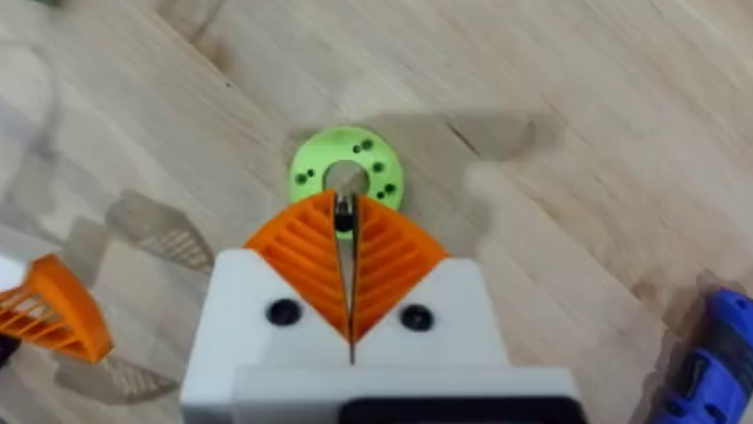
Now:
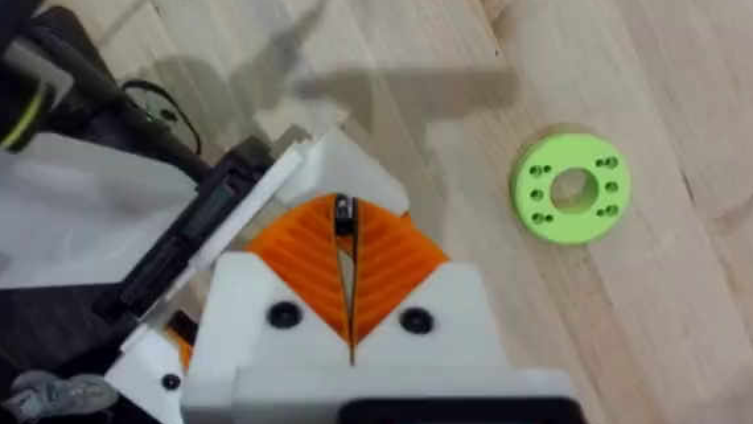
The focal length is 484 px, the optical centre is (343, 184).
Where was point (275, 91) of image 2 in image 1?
[49, 194]
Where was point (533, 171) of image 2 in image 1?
[301, 179]
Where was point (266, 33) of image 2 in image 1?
[20, 145]
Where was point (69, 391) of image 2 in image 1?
out of view
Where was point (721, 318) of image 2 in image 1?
[561, 252]
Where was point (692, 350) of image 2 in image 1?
[549, 295]
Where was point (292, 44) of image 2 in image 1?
[47, 145]
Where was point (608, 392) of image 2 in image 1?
hidden
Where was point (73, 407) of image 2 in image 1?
out of view
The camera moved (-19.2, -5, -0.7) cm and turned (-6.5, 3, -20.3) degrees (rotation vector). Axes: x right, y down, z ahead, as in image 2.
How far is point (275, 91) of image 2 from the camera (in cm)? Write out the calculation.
In image 1: (49, 194)
Lens distortion: small
Without the rotation = (49, 194) rotated by (6.5, -3, 20.3) degrees = (34, 27)
Parallax in x = 34 - 275 = -241 px
Pixels from centre = 34 - 343 = -309 px
Depth = (focal length * move right - pixels from centre * move ahead) / parallax = (484 * (-19.2) - (-309) * (-0.7)) / (-241) = (-9292.8 - 216.3) / (-241) = -9509.1 / (-241) = 39.5 cm
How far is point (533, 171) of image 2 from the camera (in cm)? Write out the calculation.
In image 1: (301, 179)
Lens distortion: small
Without the rotation = (301, 179) rotated by (6.5, -3, 20.3) degrees = (289, 106)
Parallax in x = 289 - 533 = -244 px
Pixels from centre = 289 - 343 = -54 px
Depth = (focal length * move right - pixels from centre * move ahead) / parallax = (484 * (-19.2) - (-54) * (-0.7)) / (-244) = (-9292.8 - 37.8) / (-244) = -9330.6 / (-244) = 38.2 cm
